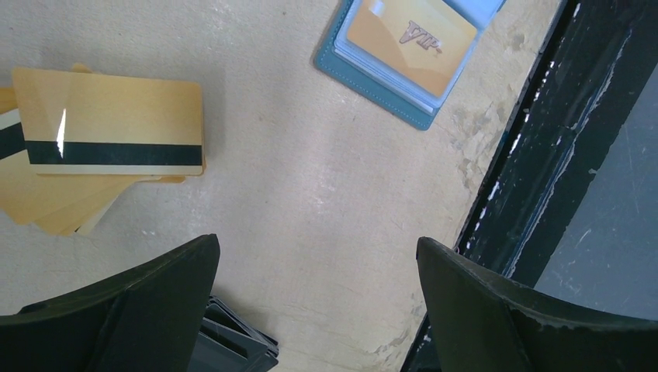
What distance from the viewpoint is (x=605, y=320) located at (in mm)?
62

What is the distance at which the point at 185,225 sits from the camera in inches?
9.30

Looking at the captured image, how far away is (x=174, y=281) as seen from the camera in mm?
105

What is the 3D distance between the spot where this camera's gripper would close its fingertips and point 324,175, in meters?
0.11

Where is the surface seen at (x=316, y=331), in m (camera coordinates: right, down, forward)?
(-0.017, 0.130, 0.304)

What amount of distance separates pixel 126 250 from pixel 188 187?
2.47 inches

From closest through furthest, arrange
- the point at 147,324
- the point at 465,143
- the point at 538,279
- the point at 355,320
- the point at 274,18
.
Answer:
the point at 147,324
the point at 274,18
the point at 465,143
the point at 355,320
the point at 538,279

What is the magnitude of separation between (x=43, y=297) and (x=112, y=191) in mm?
105

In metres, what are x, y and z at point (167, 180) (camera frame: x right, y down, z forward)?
(-0.104, -0.005, 0.207)

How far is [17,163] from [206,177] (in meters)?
0.10

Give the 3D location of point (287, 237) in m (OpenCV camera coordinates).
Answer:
(-0.037, 0.038, 0.263)

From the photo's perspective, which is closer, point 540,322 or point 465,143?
point 540,322

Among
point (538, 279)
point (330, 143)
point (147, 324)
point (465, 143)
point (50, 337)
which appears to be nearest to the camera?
point (50, 337)

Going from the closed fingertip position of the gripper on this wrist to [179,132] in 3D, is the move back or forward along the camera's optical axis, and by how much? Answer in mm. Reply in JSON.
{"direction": "forward", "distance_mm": 41}

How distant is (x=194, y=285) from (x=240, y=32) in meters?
0.16

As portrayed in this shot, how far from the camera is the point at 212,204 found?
9.32 inches

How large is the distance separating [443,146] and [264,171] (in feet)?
0.49

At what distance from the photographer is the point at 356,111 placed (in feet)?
0.80

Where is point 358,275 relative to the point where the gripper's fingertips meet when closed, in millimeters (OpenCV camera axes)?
(30, 53, 149)

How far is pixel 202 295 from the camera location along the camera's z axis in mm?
128

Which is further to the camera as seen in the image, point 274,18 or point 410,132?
point 410,132

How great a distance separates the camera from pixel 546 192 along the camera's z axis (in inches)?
12.66

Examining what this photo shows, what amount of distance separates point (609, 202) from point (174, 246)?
1.394 ft

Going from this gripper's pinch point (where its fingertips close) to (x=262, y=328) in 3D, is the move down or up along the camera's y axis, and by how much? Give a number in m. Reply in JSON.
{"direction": "down", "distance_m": 0.096}

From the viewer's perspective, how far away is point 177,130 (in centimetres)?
18.9

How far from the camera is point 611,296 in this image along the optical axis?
41.3 centimetres

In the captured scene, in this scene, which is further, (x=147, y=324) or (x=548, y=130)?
(x=548, y=130)
